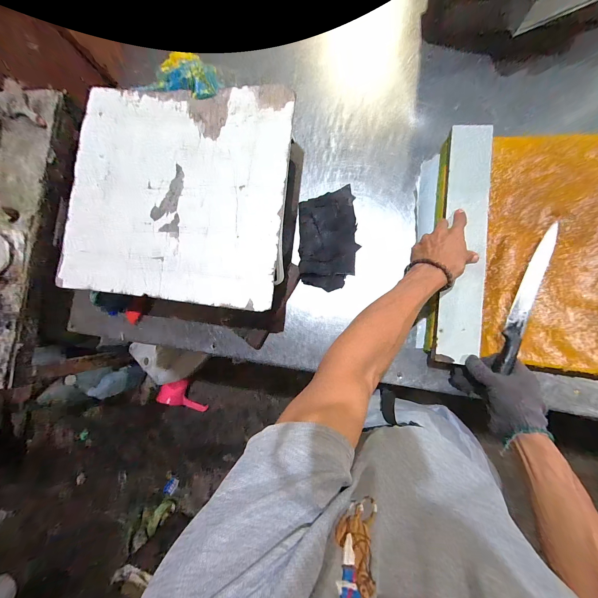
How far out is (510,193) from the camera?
495 mm

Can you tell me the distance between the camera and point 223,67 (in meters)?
0.654

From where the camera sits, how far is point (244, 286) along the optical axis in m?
0.464

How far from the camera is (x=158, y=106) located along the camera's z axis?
1.758 ft

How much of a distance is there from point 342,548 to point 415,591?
4.2cm

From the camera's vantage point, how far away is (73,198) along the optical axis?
0.536m

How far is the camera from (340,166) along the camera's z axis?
589 millimetres

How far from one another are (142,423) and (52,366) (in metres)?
0.760

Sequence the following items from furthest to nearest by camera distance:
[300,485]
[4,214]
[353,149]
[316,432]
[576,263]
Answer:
[4,214] → [353,149] → [576,263] → [316,432] → [300,485]

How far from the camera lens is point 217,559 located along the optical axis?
0.453 feet

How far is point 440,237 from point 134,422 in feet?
6.286

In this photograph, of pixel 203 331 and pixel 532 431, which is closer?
pixel 532 431

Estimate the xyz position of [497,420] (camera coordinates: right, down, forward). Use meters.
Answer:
(0.300, 0.183, 0.394)

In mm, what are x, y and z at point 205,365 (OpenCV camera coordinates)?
(-506, 364, 1420)

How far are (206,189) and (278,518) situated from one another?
1.670 ft

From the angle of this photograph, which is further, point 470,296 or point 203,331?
point 203,331

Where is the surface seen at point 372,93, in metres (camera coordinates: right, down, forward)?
(0.165, -0.463, 0.590)

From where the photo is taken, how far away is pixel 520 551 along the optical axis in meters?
0.213

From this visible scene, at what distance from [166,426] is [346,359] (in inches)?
67.50

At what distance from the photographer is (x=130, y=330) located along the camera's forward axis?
2.092 feet

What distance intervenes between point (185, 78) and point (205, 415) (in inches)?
59.69

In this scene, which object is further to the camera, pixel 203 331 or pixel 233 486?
pixel 203 331

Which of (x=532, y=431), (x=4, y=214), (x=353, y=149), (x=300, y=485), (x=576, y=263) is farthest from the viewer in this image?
(x=4, y=214)
